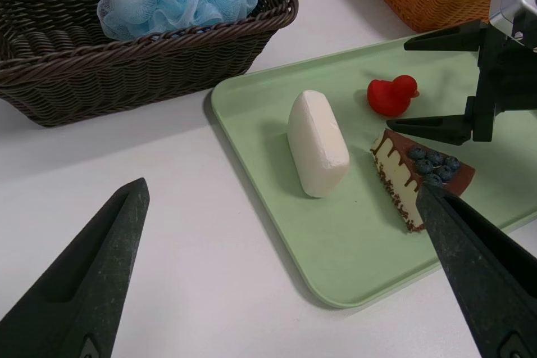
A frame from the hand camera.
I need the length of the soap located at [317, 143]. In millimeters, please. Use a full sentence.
The longest measurement of the soap located at [317, 143] is around 94 mm.
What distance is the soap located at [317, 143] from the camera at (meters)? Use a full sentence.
The soap located at [317, 143] has a depth from the camera of 0.305 m.
